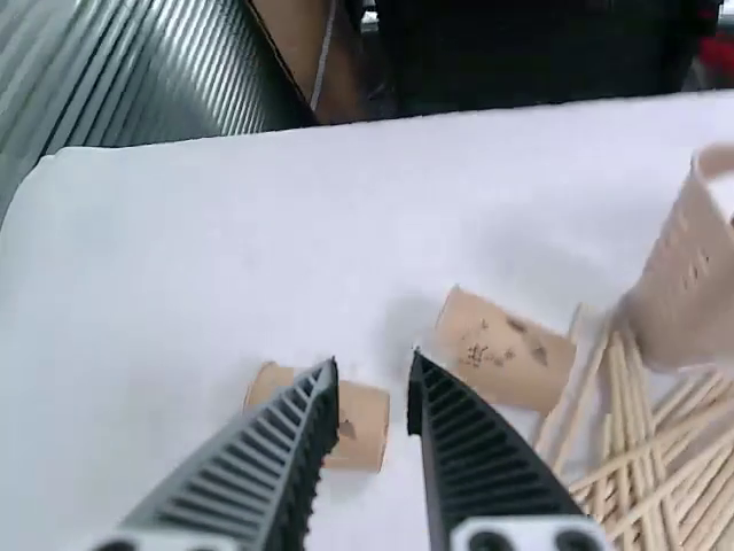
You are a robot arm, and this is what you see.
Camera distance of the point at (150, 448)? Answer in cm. 40.4 centimetres
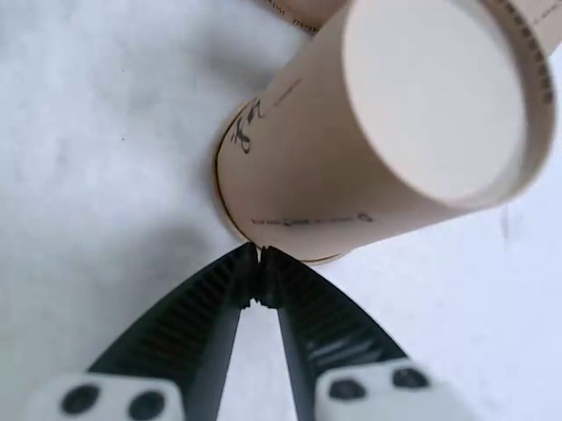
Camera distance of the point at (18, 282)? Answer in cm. 13.2 centimetres
